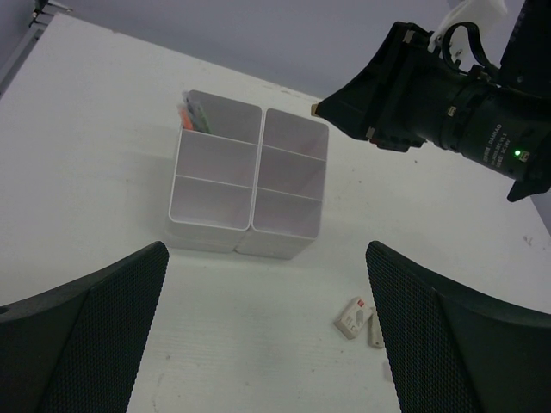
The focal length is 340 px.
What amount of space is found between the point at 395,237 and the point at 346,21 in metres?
0.404

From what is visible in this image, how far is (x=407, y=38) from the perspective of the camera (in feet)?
0.868

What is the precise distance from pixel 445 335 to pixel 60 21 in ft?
2.325

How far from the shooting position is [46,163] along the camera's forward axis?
419 mm

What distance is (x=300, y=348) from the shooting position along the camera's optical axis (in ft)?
1.379

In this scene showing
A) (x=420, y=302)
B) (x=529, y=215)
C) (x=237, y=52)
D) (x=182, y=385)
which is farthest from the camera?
(x=529, y=215)

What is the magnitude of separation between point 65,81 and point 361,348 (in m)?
0.575

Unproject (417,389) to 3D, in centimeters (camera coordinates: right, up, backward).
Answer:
(4.1, -5.3, -9.9)

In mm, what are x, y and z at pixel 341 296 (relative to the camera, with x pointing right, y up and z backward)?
(87, -126, -484)

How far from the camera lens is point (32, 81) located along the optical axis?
47.3cm

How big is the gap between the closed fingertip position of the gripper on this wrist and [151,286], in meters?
0.046

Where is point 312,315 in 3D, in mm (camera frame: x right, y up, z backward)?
(42, -143, -451)

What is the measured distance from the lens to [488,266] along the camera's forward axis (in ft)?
2.120

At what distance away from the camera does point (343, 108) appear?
32.6cm

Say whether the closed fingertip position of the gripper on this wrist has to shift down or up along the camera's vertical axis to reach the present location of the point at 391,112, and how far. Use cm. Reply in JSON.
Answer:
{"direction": "up", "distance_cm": 10.7}

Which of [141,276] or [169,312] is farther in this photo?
[169,312]

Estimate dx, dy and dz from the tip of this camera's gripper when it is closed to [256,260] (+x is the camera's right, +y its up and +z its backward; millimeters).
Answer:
(-25, -46, -314)

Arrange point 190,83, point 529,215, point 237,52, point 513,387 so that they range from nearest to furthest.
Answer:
1. point 513,387
2. point 190,83
3. point 237,52
4. point 529,215

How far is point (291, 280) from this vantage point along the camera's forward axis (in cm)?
46.7

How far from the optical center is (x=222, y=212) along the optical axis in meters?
0.443

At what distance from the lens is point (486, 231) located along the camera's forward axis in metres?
0.702

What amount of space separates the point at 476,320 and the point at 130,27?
730 mm

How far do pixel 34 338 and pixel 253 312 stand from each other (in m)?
0.368

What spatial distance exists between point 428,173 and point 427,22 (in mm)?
296

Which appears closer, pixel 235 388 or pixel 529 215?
pixel 235 388

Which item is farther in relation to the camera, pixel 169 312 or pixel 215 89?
pixel 215 89

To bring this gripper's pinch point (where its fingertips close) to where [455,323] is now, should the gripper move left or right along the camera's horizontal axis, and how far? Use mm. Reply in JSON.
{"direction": "right", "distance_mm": 49}
